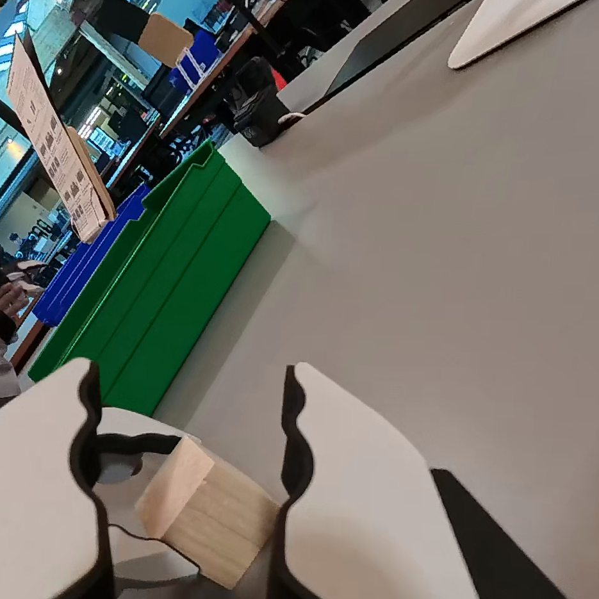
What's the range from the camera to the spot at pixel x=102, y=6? The spot at pixel x=102, y=6 sits about 2.720 meters away.
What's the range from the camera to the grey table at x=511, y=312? The grey table at x=511, y=312 sits about 0.247 meters away.
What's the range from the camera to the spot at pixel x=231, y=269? The spot at pixel x=231, y=269 sits about 0.541 meters away.
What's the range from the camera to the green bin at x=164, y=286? The green bin at x=164, y=286 sits about 0.490 meters away.
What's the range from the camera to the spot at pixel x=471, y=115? The spot at pixel x=471, y=115 sits about 0.399 meters away.
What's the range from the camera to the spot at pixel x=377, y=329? The spot at pixel x=377, y=329 sits about 0.307 meters away.
